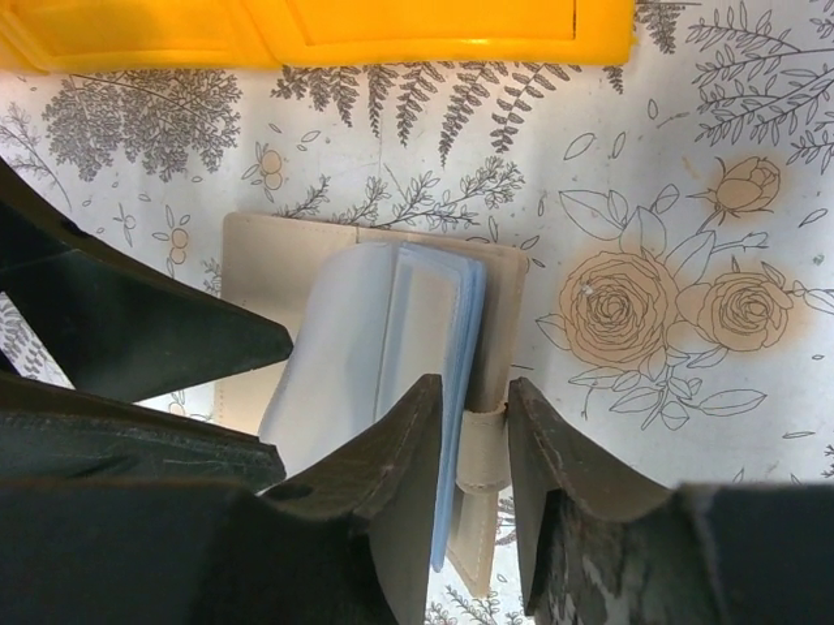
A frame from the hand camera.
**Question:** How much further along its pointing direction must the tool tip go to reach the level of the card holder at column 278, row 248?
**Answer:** ~3.6in

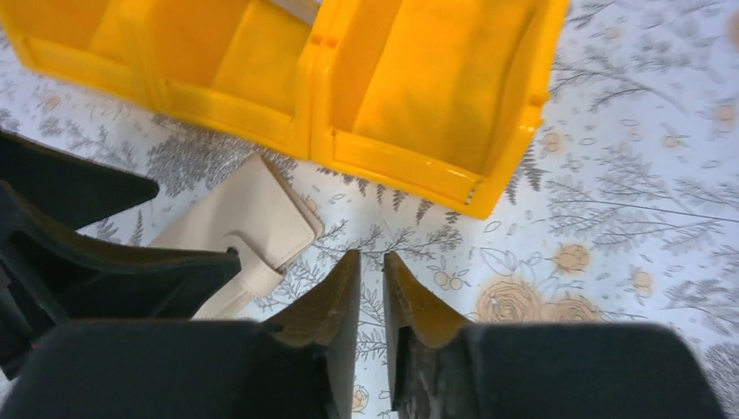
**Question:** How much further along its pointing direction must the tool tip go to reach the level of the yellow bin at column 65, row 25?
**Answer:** ~8.5in

